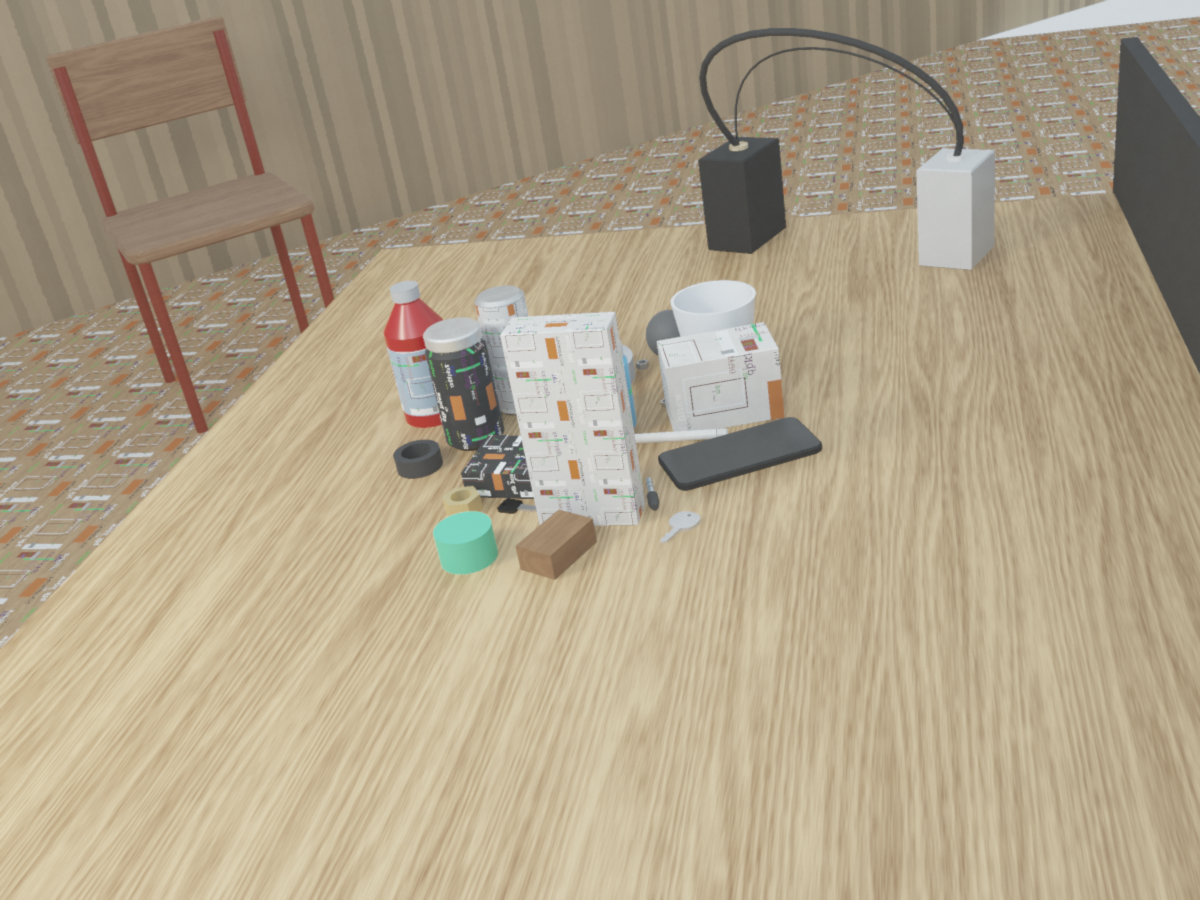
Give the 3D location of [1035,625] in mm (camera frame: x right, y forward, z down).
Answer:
(322, 908, 130)

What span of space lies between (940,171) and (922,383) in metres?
0.33

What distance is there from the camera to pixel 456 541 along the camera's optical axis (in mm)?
1070

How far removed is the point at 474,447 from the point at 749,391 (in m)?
0.29

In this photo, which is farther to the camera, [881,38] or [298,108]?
[881,38]

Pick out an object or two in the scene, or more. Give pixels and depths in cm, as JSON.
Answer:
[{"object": "jar", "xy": [463, 382], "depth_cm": 123.8}, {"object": "box", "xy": [575, 416], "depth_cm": 106.4}]

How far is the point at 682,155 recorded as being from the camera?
171.96 inches

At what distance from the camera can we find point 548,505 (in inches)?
44.02

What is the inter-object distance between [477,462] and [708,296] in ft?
1.10

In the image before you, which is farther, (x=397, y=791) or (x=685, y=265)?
(x=685, y=265)

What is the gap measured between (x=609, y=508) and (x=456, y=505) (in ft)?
0.50

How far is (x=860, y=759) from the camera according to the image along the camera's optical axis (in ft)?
2.68

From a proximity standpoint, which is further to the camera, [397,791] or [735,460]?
[735,460]

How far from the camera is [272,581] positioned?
3.673ft

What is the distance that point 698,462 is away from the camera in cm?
117.4

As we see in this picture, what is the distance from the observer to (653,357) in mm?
1416

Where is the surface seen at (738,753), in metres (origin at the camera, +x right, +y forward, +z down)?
(0.095, 0.839, 0.207)

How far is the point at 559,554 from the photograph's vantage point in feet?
3.45
